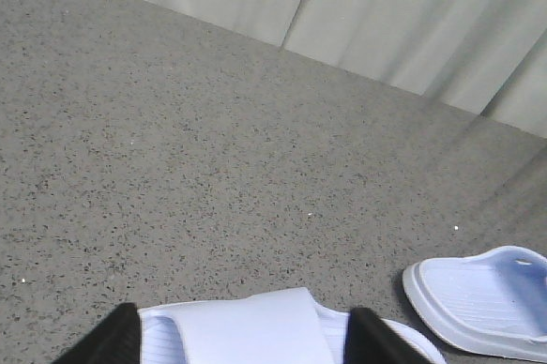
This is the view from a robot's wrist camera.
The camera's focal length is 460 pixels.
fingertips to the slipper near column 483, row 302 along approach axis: 24.3 cm
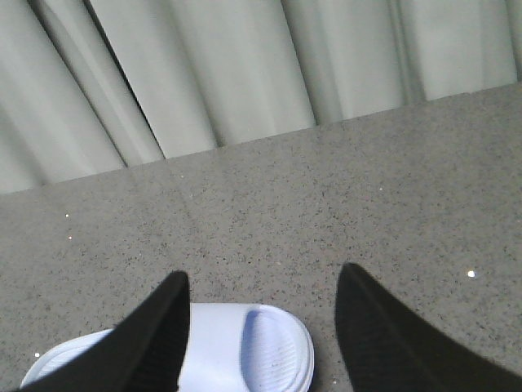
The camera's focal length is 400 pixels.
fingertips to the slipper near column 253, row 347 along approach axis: 14.7 cm
